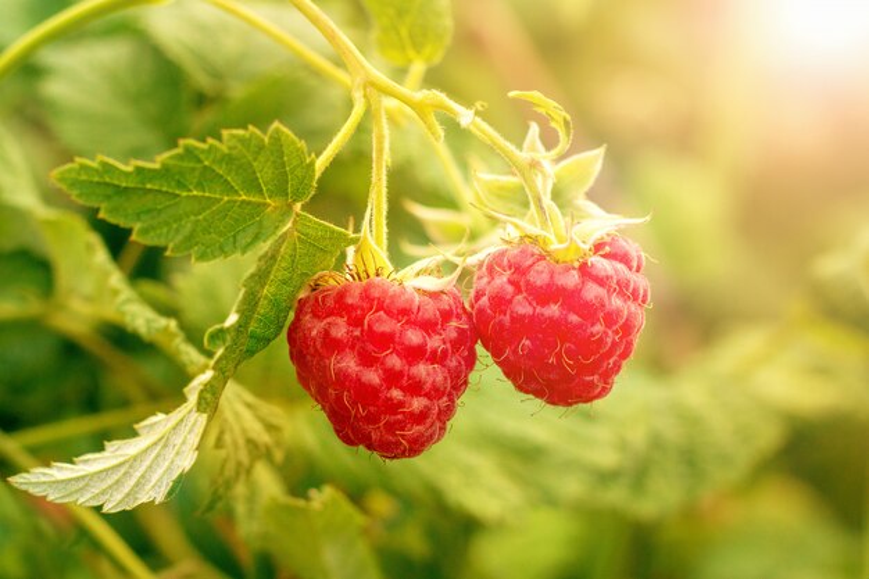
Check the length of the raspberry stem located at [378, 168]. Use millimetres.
I'd guess 18 mm.
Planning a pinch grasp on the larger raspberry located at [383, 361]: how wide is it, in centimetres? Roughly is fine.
2 cm, roughly.
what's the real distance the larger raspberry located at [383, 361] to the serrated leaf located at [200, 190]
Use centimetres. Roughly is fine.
It's about 3 cm.
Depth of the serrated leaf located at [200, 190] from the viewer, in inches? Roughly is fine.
I'd estimate 7 in.
